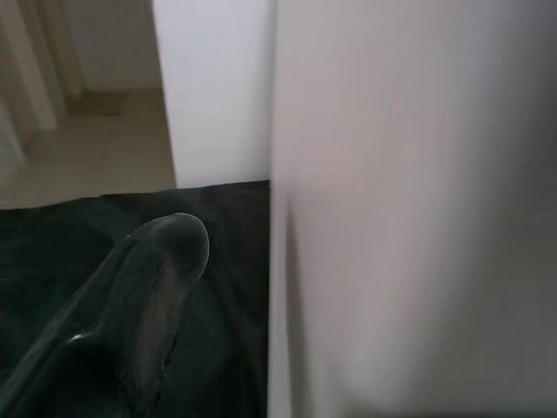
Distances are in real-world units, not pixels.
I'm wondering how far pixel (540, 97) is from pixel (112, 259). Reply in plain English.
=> Best guess: 9.1 centimeters.
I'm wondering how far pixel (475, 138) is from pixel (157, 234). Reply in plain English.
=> Best guess: 7.4 centimeters.
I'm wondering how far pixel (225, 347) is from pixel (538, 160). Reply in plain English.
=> Best guess: 29.2 centimeters.
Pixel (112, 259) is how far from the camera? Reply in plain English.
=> Roughly 6.8 centimeters.
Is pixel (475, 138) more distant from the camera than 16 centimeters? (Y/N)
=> N.
